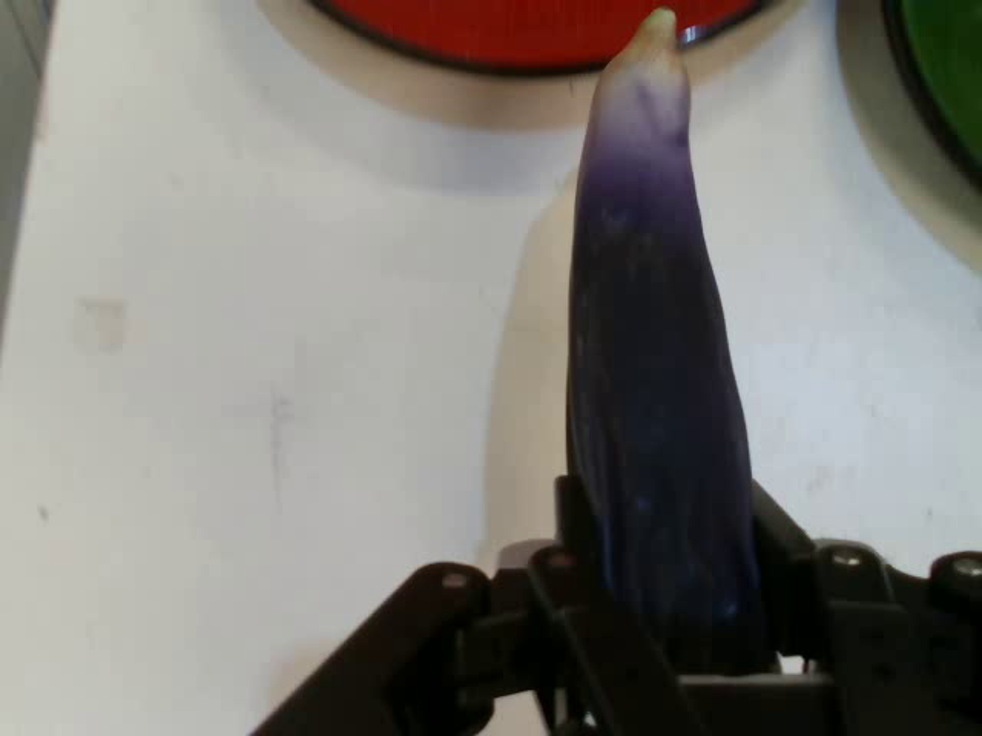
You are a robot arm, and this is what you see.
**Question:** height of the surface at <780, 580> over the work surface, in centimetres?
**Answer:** 15.6

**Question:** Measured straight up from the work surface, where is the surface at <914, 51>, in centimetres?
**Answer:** 3.0

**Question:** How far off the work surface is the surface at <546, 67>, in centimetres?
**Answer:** 3.6

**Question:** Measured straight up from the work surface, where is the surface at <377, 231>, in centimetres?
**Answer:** 0.0

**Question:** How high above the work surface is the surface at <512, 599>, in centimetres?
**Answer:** 17.0

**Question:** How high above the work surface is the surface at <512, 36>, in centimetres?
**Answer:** 2.1

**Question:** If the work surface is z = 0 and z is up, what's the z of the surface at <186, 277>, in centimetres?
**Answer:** 0.0

